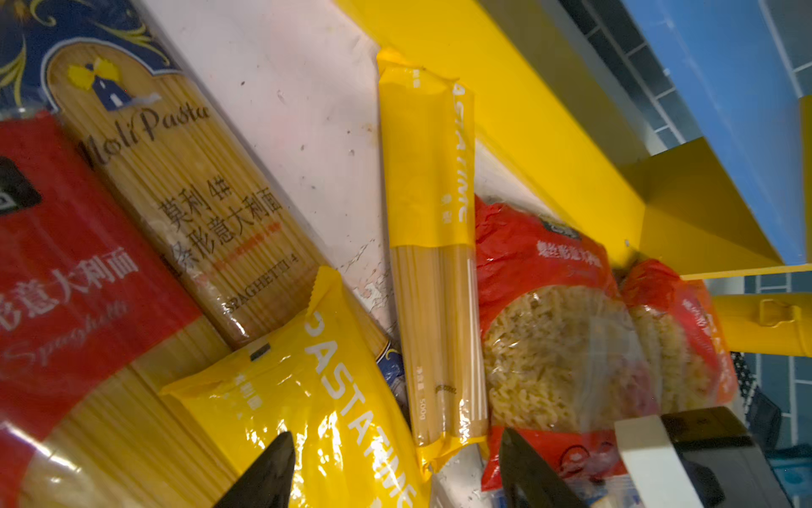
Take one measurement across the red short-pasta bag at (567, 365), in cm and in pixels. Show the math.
Physical span ~ 18.3 cm
Endpoints: (564, 226), (570, 478)
Apparent span = sqrt((570 - 564)**2 + (478 - 226)**2) = 252 px
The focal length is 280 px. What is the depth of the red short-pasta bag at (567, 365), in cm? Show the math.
Depth = focal length * physical span / apparent span = 280 * 18.3 / 252 = 20.3 cm
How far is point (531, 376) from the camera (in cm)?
20.4
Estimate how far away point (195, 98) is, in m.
0.160
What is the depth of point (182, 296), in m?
0.142
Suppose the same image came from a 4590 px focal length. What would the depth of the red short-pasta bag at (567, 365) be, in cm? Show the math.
Depth = focal length * physical span / apparent span = 4590 * 18.3 / 252 = 333.3 cm
